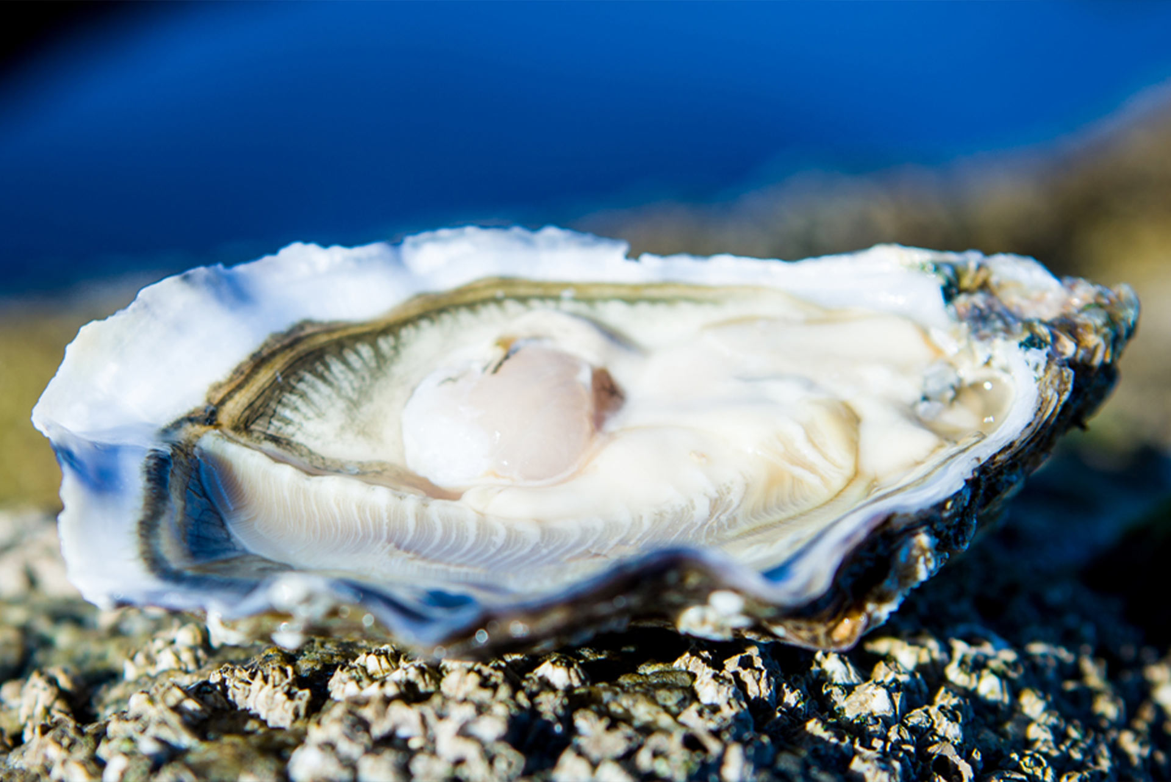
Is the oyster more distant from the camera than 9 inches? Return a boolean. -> false
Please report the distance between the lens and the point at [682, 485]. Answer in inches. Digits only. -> 3.6
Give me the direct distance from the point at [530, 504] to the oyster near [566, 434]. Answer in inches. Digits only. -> 0.4
